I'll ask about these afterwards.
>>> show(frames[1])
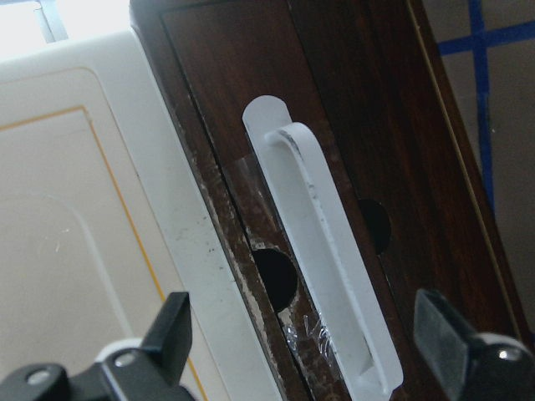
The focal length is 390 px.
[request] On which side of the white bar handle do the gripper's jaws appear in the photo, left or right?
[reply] left
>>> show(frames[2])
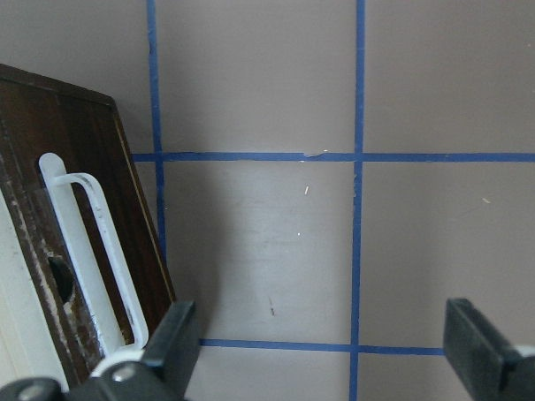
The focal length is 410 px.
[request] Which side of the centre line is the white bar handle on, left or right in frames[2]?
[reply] left
